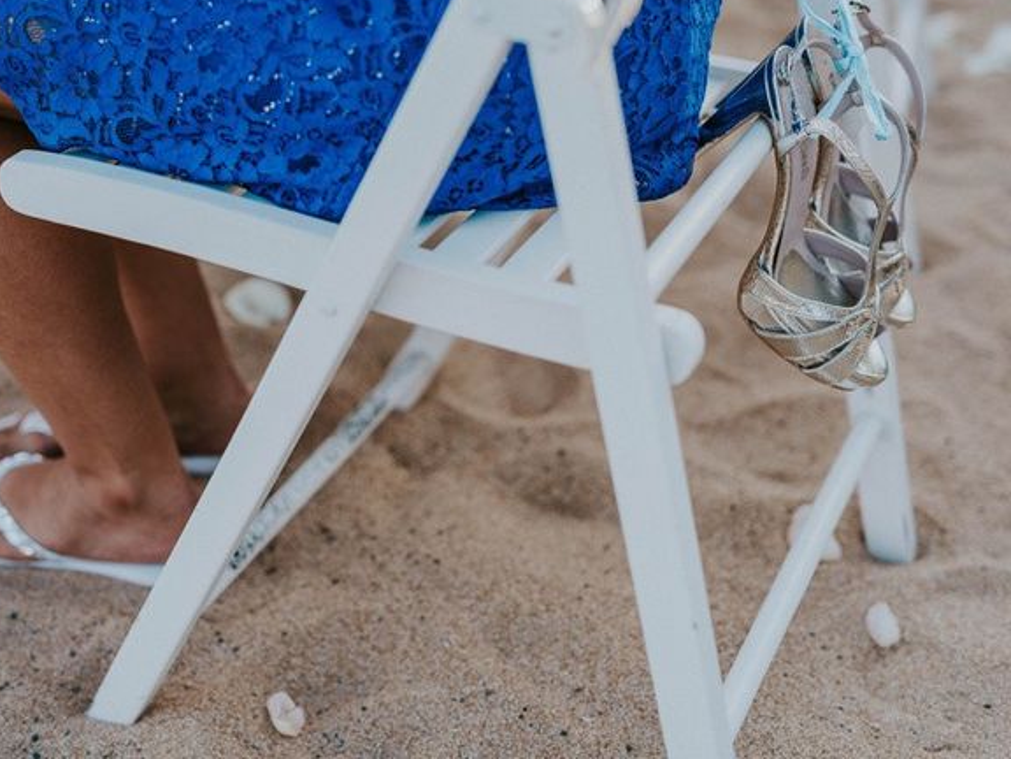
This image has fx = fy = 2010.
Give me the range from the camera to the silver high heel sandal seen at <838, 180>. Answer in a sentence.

The z-distance from the camera to the silver high heel sandal seen at <838, 180> is 1.22 m.

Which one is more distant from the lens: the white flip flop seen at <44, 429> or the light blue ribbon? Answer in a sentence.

Looking at the white flip flop seen at <44, 429> and the light blue ribbon, the one further back is the white flip flop.

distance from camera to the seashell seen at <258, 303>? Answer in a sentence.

The seashell seen at <258, 303> sits 1.65 m from the camera.

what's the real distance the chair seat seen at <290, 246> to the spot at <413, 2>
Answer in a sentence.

Measured in 3D, the distance from the chair seat seen at <290, 246> to the spot at <413, 2> is 0.14 m.

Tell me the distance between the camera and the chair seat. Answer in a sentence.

The chair seat sits 1.07 m from the camera.

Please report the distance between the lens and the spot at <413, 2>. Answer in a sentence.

The picture puts the spot at <413, 2> at a depth of 1.04 m.

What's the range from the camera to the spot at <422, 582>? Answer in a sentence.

Along the camera's viewing axis, the spot at <422, 582> is 1.34 m out.

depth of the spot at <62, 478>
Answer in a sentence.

Along the camera's viewing axis, the spot at <62, 478> is 1.35 m out.

